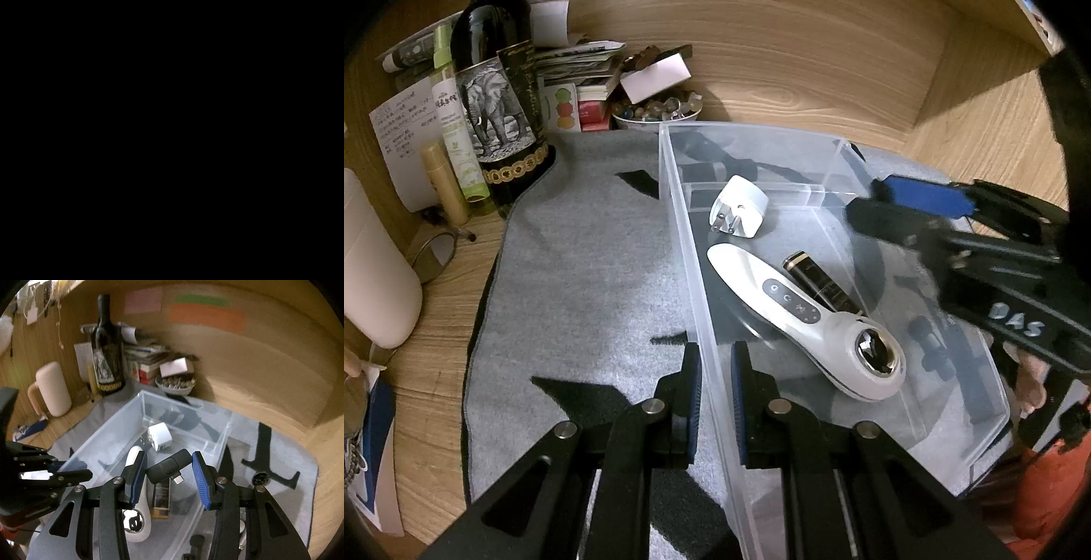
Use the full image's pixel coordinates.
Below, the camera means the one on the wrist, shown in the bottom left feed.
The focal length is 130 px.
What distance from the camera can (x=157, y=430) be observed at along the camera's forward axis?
21.6 centimetres

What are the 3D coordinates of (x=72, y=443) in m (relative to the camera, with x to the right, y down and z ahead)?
(-0.206, 0.044, 0.223)

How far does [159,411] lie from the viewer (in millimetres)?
239

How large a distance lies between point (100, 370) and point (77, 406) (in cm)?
15.4

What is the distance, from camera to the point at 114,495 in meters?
0.061

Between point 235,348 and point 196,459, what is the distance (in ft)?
0.995

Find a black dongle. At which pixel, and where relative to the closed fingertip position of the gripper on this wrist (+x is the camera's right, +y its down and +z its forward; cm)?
(168, 468), offset (-0.2, 0.5, -1.6)

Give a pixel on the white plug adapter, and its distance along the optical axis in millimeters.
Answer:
(160, 435), 213 millimeters

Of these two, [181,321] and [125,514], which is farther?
[181,321]

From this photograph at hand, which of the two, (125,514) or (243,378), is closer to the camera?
(125,514)

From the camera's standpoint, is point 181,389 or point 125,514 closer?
point 125,514

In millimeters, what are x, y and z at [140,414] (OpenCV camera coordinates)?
(-56, -14, 248)

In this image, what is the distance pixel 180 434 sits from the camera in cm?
24.7

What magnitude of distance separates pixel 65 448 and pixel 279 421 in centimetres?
56.0

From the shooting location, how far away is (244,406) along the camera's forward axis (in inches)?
13.49

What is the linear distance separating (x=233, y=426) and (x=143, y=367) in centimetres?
26.3

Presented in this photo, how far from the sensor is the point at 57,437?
0.781 feet

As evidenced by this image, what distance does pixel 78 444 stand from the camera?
0.223m

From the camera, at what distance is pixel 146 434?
254 mm
